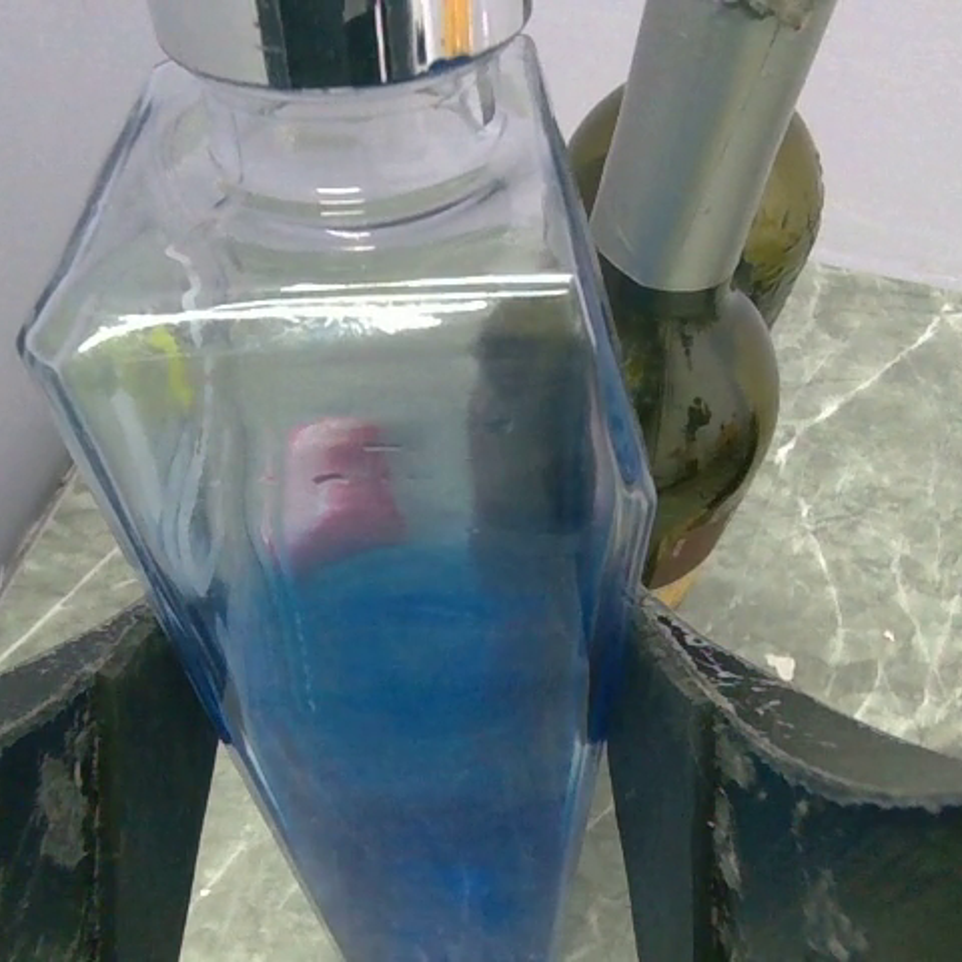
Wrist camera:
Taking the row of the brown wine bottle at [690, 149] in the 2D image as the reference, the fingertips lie below it.
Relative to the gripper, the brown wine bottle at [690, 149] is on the right.
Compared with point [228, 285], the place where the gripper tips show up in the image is lower.
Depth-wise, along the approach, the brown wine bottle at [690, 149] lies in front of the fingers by 5 cm.
